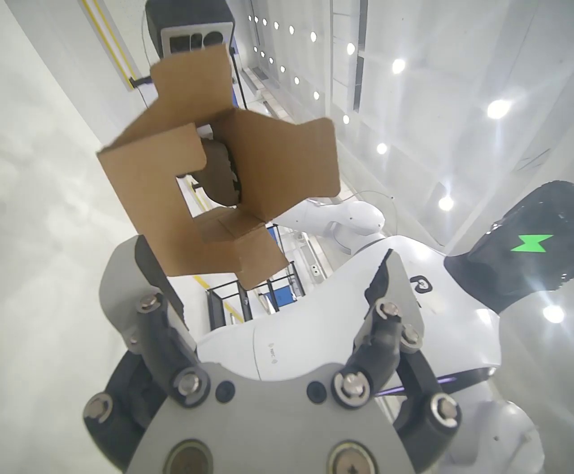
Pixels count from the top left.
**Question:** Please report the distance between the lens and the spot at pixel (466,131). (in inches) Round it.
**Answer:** 111 inches or so.

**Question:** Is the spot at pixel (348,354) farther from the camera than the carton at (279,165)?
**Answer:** yes

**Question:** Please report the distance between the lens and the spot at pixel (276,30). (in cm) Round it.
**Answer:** About 530 centimeters.

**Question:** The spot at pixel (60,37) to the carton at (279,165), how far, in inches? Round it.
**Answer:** ~93 inches

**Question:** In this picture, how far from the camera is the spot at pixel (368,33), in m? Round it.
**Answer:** Close to 3.32 meters.

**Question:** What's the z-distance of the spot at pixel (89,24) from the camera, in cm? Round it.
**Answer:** The depth is 170 centimeters.

